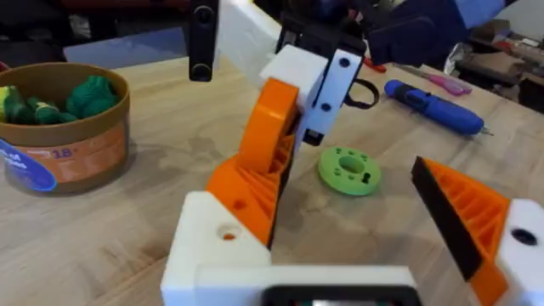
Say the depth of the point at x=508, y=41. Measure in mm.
1532mm
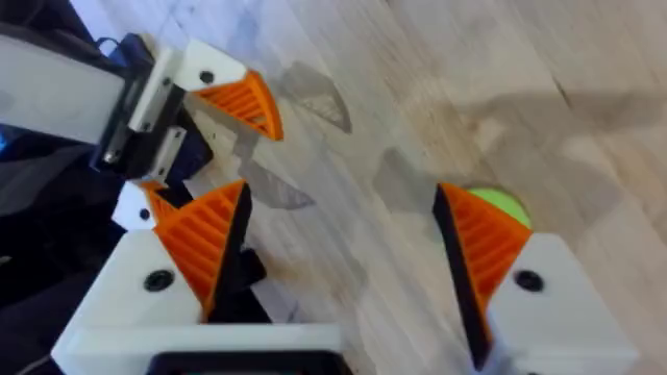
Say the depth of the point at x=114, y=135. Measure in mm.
298mm
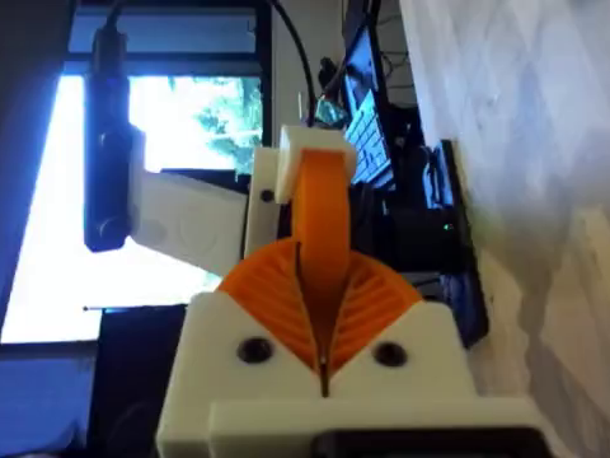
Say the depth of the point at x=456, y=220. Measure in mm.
432mm
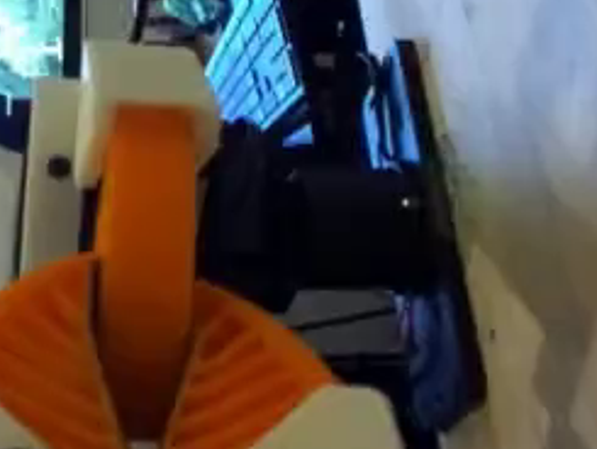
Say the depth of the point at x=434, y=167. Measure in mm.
460mm
